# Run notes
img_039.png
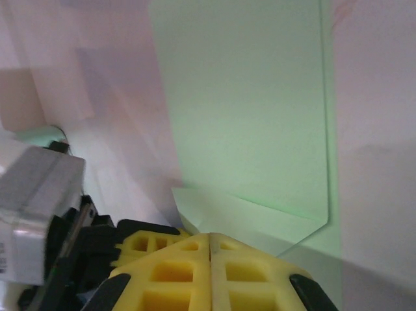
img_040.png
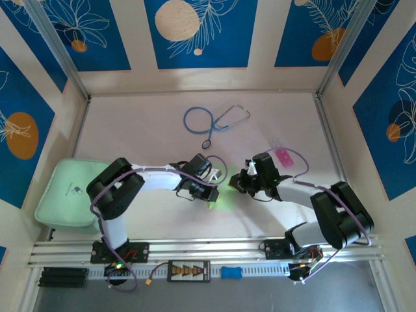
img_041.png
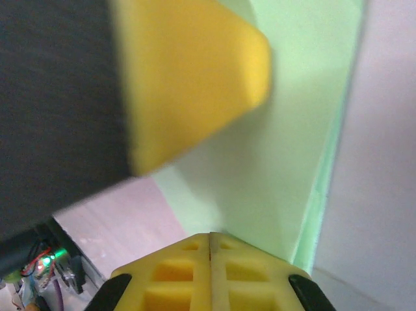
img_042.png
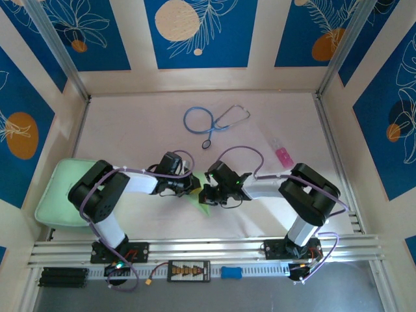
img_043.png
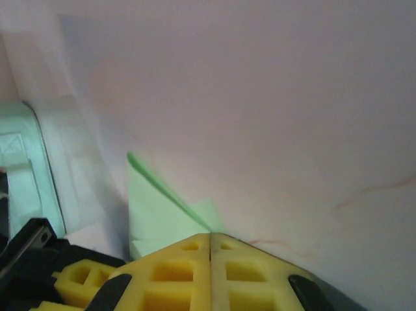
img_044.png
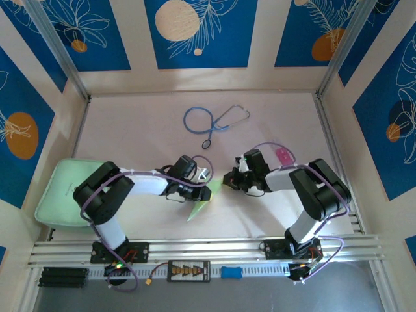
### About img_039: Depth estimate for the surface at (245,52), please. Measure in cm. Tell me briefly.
9.9 centimeters or so.

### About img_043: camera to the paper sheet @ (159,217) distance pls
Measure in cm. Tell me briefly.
About 13.0 centimeters.

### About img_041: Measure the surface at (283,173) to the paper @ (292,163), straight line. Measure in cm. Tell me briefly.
Somewhere around 0.5 centimeters.

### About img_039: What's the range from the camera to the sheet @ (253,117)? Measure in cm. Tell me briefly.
10.5 centimeters or so.

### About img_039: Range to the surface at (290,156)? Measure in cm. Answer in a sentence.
That's 9.6 centimeters.

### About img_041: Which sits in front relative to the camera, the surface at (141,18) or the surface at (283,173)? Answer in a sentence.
I'd say the surface at (141,18).

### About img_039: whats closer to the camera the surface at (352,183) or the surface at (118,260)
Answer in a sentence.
The surface at (352,183) is closest.

